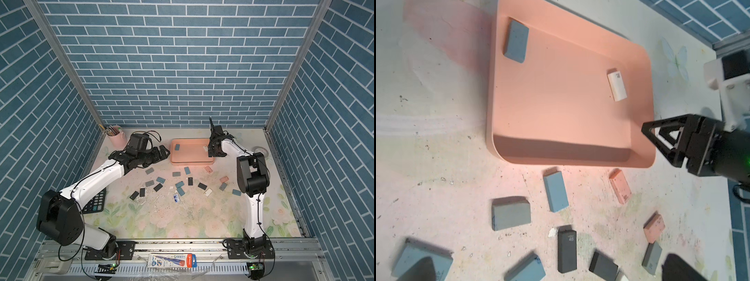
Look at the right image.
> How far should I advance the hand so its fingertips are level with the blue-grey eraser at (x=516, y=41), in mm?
approx. 243 millimeters
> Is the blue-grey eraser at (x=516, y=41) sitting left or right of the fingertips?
left
